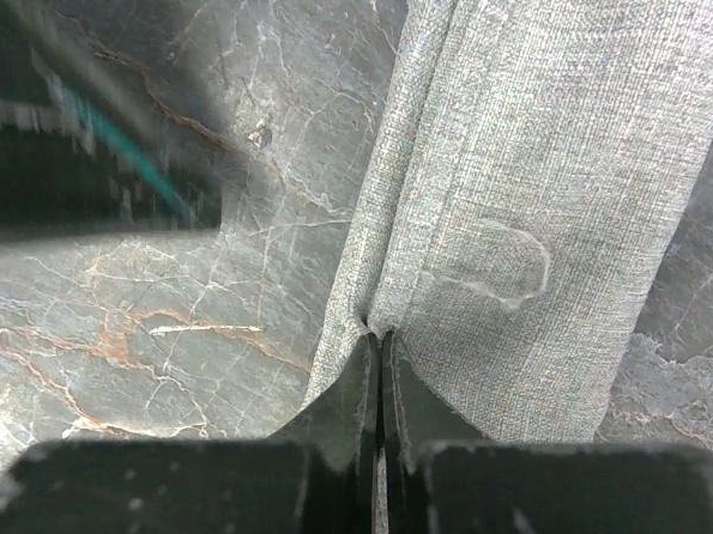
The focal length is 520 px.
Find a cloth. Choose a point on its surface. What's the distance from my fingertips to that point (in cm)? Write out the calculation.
Where the fingertips would meet: pixel (382, 347), depth ≈ 15.0 cm
Cloth: pixel (557, 95), depth ≈ 12.9 cm
Forward = object depth - fingertip depth = 12.9 - 15.0 = -2.1 cm
Right of the fingertips ≈ 4.4 cm
Down from the fingertips ≈ -6.5 cm
Total distance = sqrt(forward^2 + right^2 + down^2) = sqrt((-2.1)^2 + 4.4^2 + (-6.5)^2) = 8.1 cm
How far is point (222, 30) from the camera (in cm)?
14.1
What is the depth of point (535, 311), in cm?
14.3
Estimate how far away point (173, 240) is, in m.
0.15
